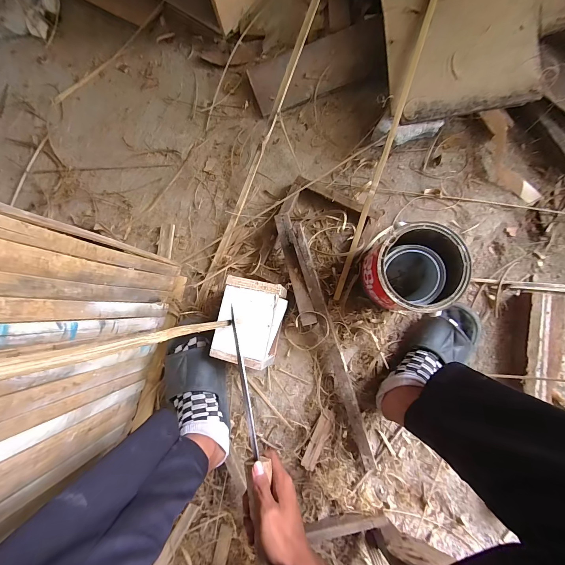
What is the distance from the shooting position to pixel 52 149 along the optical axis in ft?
2.47

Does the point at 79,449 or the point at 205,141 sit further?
the point at 205,141

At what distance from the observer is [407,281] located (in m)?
0.60

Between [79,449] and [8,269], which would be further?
[79,449]

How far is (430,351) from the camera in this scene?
555 mm

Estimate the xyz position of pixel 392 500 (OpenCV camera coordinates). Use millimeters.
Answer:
(235, 464, 603)

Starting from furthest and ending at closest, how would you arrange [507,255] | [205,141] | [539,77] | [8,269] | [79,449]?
[205,141]
[507,255]
[539,77]
[79,449]
[8,269]

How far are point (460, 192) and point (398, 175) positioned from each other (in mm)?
138

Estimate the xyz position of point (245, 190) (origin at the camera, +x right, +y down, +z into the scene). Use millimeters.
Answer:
(-87, -214, 657)

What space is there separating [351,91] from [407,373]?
64.3cm

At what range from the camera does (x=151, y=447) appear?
401mm

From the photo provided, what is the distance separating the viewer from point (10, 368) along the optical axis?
0.554ft

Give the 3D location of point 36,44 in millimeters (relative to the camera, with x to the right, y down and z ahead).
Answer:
(-703, -678, 808)

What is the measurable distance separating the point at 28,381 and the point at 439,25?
907 mm

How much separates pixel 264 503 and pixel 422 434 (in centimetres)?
26.3

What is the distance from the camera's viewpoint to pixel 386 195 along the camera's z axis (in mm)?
648

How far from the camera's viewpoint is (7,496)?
366mm

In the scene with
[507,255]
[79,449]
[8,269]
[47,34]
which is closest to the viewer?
[8,269]

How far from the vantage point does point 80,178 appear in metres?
0.74

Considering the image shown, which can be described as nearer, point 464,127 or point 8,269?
point 8,269

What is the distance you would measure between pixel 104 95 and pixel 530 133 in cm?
103.0

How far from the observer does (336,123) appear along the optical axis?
2.223 feet

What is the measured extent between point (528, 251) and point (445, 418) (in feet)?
1.50
